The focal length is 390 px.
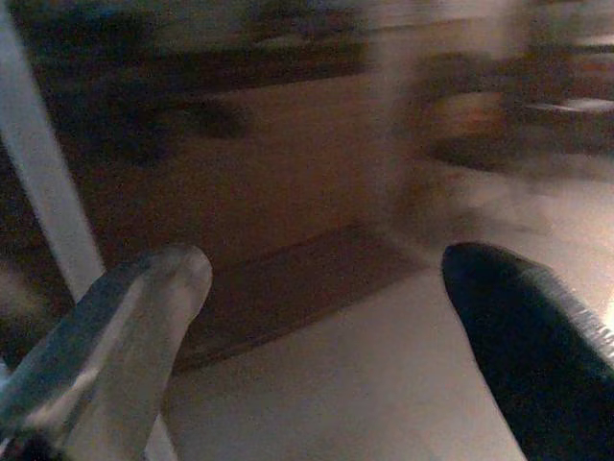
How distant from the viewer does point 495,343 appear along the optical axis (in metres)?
0.075

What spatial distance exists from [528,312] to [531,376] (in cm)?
1.1

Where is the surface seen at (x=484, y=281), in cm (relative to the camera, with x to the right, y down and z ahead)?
(3.8, 1.2, 8.3)

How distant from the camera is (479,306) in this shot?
8.3 cm

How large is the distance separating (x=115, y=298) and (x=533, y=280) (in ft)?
0.267

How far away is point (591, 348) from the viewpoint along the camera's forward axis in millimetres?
67

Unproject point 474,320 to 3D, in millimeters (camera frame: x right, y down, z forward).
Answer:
(37, 21, 87)

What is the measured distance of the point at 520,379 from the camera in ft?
0.222

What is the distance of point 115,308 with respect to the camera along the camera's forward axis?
0.067 m

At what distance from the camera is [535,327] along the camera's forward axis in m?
0.067

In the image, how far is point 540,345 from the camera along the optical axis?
0.215ft

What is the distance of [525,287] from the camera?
77 mm

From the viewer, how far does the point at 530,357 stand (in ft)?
0.219

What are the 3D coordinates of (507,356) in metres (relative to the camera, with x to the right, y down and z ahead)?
(0.037, 0.024, 0.071)
